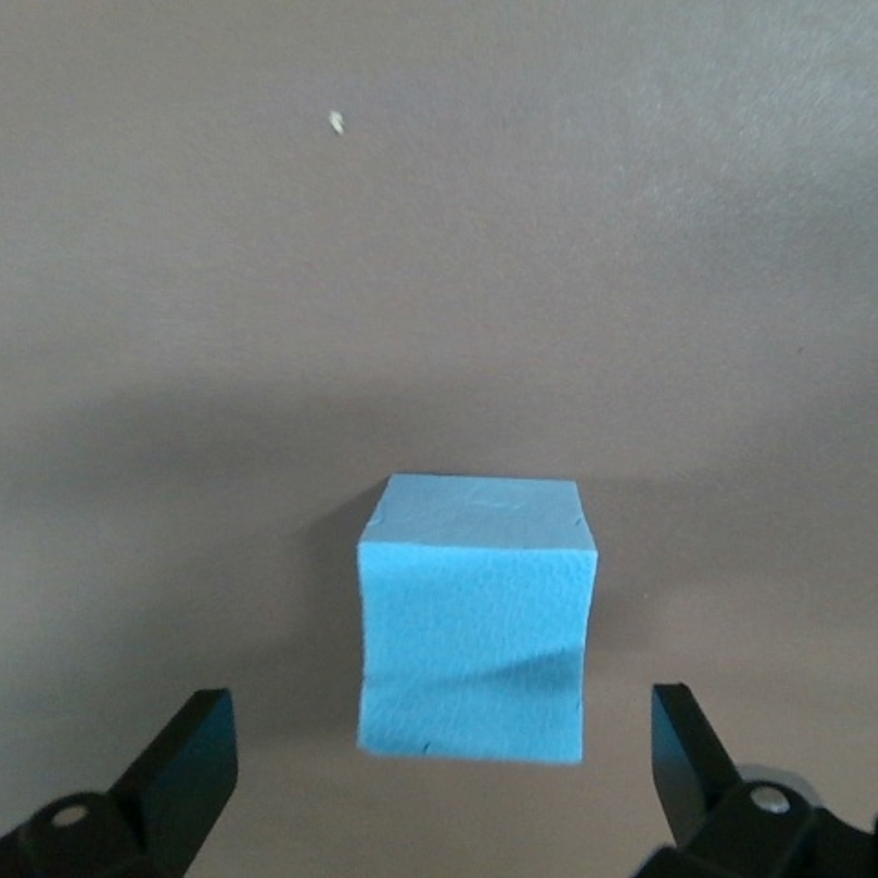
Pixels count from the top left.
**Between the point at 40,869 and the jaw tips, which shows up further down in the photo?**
The point at 40,869.

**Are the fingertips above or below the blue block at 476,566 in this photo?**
Below.

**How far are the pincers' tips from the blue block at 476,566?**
Roughly 3.2 cm.

